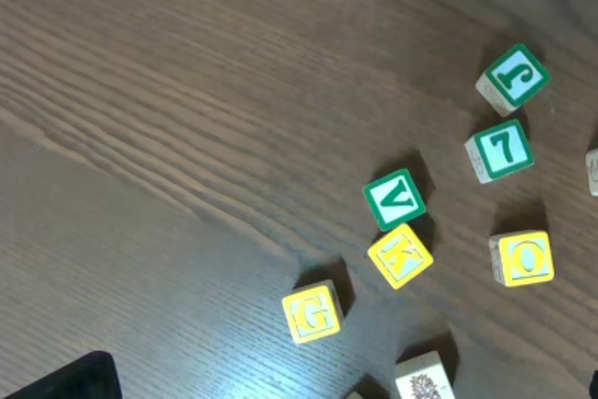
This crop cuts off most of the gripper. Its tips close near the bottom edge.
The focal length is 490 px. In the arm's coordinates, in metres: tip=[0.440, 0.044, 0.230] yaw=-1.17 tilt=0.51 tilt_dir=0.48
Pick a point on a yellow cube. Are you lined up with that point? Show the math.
Yellow cube: pixel (399, 254)
Spot straight below the gripper: (363, 275)
Gap right in the image ≈ 0.022 m
Gap up in the image ≈ 0.016 m
Image right, in the arm's axes = (cos(yaw), sin(yaw)) = (cos(-1.17), sin(-1.17)) = (0.390, -0.921)
Image up, in the arm's axes = (-sin(yaw), cos(yaw)) = (0.921, 0.390)
Move = gap right * image right + gap up * image up = 0.022 * (0.390, -0.921) + 0.016 * (0.921, 0.390) = (0.023, -0.014) m
Goal = tip + move = (0.440, 0.044) + (0.023, -0.014) = (0.463, 0.030) m
Length of the move = sqrt(0.023^2 + (-0.014)^2) = 0.027 m
Lined up (within 0.02 m)? 0.027 >= 0.02, so no
